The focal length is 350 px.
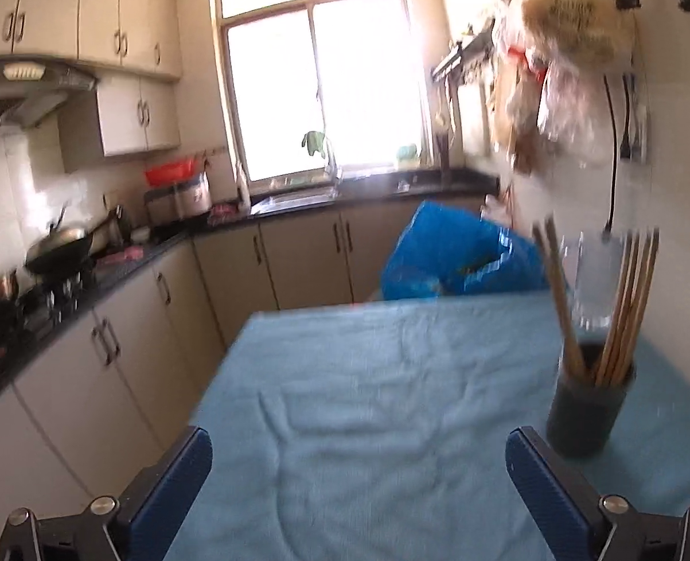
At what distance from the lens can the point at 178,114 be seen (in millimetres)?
1849

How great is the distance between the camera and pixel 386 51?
1.76 meters

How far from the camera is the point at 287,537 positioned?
24.5cm

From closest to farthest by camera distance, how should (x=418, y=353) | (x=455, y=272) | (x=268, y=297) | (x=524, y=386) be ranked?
(x=524, y=386) → (x=418, y=353) → (x=455, y=272) → (x=268, y=297)

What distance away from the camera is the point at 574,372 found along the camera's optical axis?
27.5 centimetres

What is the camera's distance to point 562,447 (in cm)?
27.3

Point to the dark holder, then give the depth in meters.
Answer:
[587,409], 0.242 meters

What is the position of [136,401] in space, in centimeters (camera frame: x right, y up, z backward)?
(-73.5, -39.3, -102.0)

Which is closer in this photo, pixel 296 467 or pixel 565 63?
pixel 296 467

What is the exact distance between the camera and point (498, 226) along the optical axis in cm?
84.8

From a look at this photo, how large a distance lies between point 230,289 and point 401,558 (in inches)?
62.74

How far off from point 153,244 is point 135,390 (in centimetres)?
70.3

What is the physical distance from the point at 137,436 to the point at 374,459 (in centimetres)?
105.8

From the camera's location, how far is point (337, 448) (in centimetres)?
34.4

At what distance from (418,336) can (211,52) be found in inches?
83.40

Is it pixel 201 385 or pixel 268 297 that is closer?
pixel 201 385

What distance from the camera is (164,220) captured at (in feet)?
4.99

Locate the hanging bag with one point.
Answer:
(573, 7)

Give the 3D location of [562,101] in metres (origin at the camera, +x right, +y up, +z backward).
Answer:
(0.465, 0.414, -0.596)
